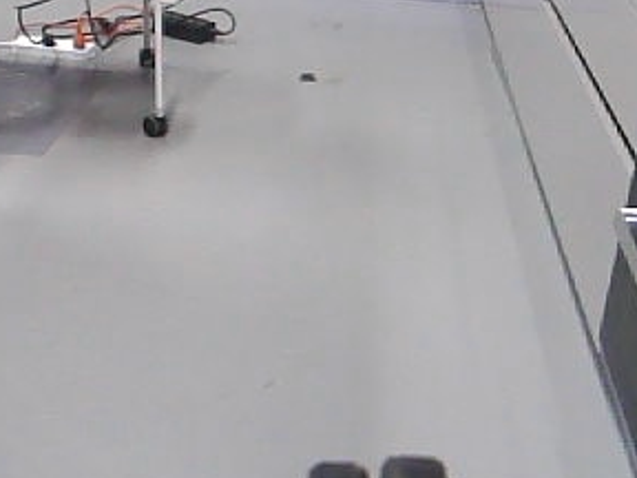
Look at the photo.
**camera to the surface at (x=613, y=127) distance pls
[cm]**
172.1 centimetres.

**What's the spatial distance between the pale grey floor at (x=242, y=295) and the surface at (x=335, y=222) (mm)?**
369 millimetres.

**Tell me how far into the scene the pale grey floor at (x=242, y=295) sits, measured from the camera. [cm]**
197.5 centimetres.

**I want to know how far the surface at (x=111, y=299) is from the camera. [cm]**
194.3 centimetres.

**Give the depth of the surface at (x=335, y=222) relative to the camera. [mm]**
2272 millimetres.

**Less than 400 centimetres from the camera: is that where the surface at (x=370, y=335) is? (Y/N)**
Y.

